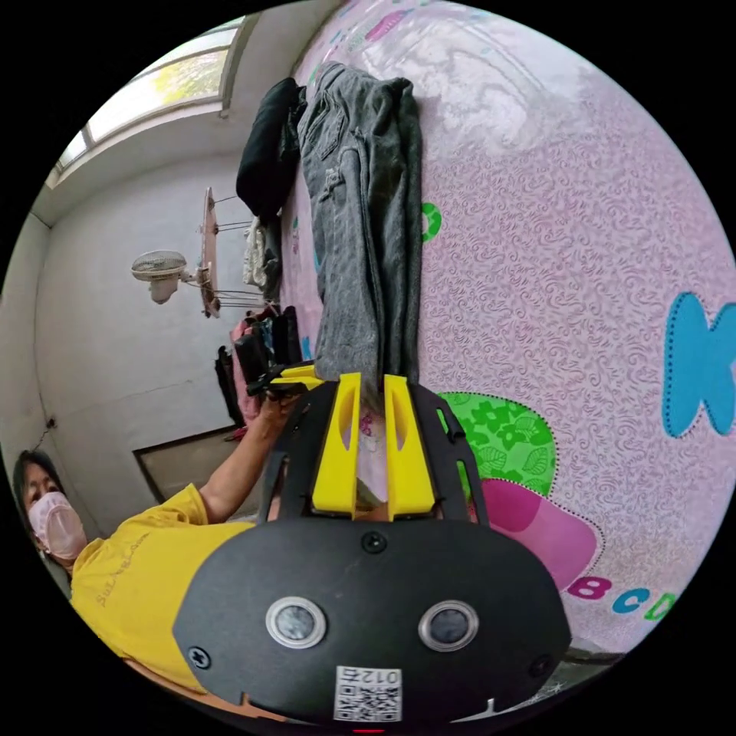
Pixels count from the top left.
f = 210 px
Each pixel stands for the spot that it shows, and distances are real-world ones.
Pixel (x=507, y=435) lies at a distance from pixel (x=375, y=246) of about twenty-one centimetres.
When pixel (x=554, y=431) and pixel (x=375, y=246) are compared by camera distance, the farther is pixel (x=375, y=246).
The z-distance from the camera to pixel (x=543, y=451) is twelve centimetres.
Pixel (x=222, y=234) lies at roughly one hundred twenty centimetres from the camera.
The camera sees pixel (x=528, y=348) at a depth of twelve centimetres.
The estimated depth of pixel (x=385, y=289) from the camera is twenty centimetres.
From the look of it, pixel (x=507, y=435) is fifteen centimetres from the camera.
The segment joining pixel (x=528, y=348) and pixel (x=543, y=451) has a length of seven centimetres.
